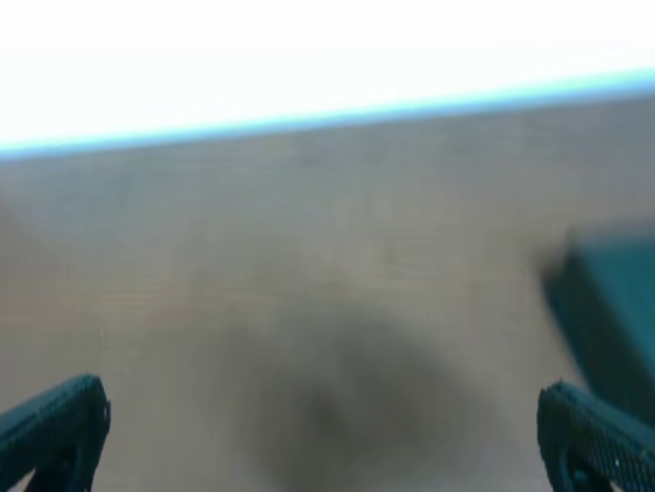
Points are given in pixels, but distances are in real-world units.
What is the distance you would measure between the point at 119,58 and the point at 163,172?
0.155 meters

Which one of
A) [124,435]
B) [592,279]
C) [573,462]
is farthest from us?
[124,435]

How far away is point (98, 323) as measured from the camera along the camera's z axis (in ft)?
1.394

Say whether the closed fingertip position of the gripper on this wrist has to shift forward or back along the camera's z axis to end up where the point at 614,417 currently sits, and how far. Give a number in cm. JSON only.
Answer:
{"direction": "back", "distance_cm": 2.0}

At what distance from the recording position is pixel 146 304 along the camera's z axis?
435 mm

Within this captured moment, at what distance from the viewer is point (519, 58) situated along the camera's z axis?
0.579 meters

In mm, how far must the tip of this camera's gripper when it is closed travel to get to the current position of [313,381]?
278

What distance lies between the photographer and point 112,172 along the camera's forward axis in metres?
0.601

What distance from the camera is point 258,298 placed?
42.8 cm

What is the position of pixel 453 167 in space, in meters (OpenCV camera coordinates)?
(0.152, -0.095, 0.535)

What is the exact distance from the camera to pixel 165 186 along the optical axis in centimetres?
56.7

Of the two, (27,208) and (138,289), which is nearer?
(138,289)

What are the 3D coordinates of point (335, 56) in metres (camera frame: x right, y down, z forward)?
(0.010, -0.243, 0.569)

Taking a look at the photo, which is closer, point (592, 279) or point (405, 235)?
point (592, 279)

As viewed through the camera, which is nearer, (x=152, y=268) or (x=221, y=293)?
(x=221, y=293)

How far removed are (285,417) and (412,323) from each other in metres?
0.135

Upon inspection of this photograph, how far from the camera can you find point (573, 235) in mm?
443

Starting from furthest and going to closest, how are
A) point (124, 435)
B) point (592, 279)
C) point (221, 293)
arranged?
point (221, 293), point (124, 435), point (592, 279)

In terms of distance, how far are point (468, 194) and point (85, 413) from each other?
47.0 cm

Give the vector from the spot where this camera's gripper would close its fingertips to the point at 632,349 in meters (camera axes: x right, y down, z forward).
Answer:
(0.187, 0.029, 0.173)

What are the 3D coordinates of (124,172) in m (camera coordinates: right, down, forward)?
(-0.275, -0.099, 0.598)

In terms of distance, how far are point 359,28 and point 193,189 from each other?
28.7cm

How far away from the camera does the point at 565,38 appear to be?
1.844ft

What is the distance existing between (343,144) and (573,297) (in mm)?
354

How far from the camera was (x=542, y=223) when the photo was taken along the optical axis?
459mm

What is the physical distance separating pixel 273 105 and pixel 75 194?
0.943 feet

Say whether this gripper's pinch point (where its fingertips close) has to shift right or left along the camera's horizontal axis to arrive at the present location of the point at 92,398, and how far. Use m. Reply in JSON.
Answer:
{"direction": "left", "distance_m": 0.047}
